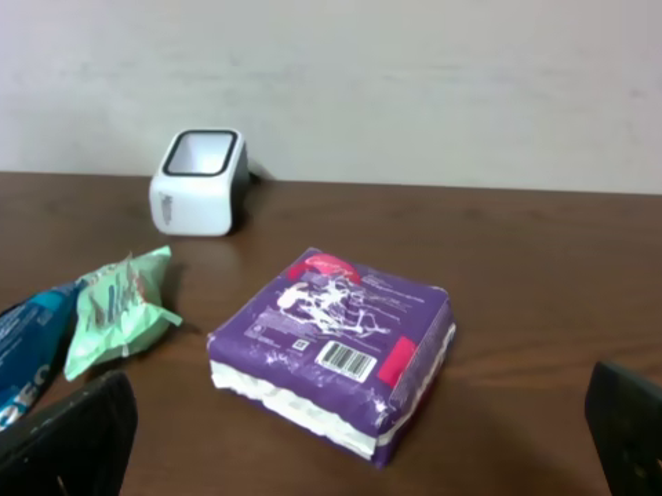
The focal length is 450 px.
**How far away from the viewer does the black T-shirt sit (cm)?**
I can't spot any black T-shirt.

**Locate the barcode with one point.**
column 346, row 360

